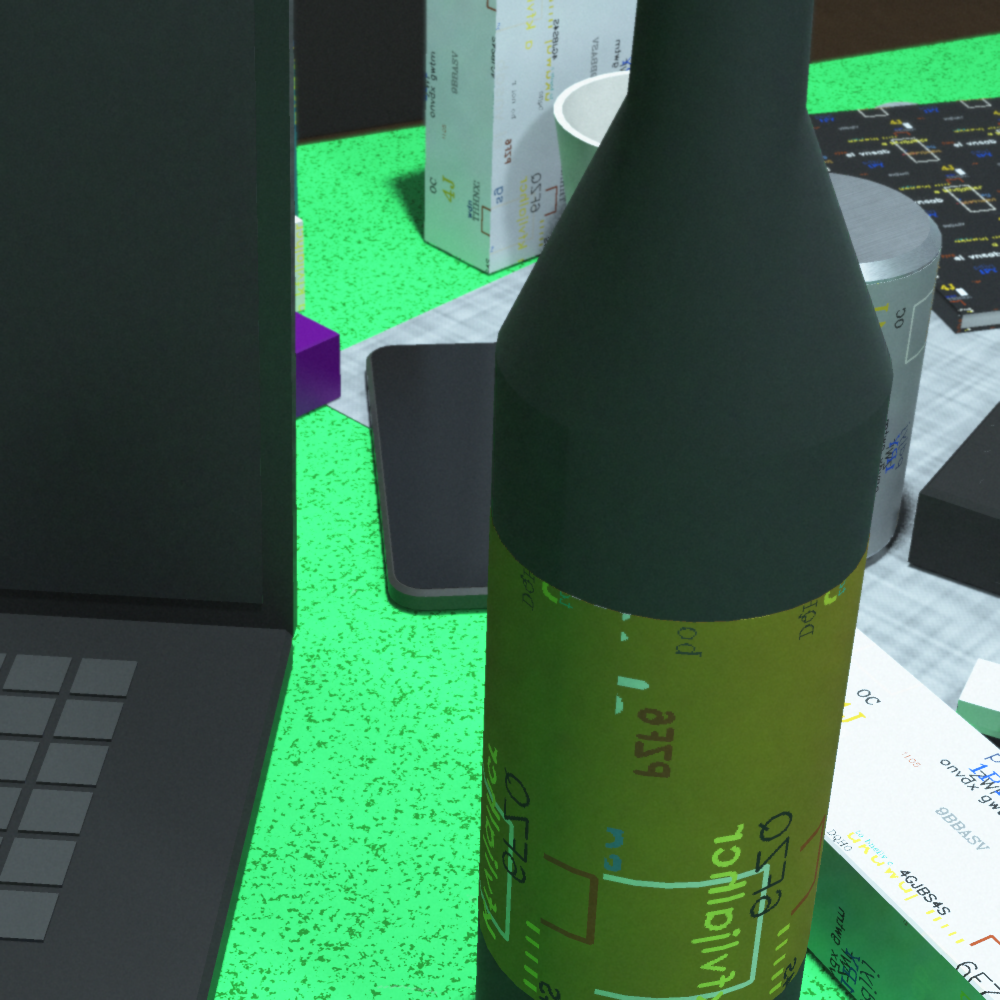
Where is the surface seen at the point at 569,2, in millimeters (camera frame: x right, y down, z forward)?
(27, -192, 796)

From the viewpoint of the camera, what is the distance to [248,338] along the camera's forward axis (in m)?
0.570

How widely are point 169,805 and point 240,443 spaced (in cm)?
10.5

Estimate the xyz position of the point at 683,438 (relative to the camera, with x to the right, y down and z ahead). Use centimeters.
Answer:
(3.2, -1.1, 36.4)

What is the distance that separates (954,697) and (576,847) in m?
0.223

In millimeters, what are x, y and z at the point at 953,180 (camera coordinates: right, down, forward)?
(198, -139, 900)

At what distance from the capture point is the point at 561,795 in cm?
41.6

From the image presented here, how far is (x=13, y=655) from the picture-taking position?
59.4cm

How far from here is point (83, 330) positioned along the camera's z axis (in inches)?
22.50

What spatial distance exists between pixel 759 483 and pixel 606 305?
42mm

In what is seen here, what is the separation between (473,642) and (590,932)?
203mm

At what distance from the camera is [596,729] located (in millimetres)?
402

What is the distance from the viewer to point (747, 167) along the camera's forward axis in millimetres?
356

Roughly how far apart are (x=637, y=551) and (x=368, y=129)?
2.171 meters

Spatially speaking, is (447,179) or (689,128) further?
(447,179)

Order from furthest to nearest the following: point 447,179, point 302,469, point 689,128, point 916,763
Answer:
point 447,179 → point 302,469 → point 916,763 → point 689,128

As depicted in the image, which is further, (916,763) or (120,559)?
(120,559)

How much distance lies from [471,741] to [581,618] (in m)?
0.203

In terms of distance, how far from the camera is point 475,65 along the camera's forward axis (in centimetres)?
79.1

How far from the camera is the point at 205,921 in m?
0.507

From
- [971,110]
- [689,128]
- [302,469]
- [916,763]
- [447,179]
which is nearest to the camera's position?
[689,128]

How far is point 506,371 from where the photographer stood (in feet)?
1.265

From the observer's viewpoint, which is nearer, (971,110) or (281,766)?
(281,766)
